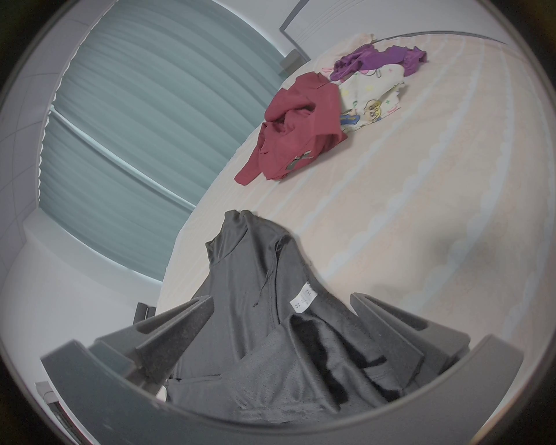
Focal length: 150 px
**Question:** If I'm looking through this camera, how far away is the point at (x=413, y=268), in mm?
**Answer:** 95

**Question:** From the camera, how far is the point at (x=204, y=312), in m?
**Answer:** 0.077

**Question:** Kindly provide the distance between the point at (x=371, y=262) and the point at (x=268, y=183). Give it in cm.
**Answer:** 28.6

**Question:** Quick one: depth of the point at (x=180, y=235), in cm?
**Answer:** 126.0

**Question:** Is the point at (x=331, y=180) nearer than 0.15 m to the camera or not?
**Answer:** no

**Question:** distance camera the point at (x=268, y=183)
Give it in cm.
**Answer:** 35.5

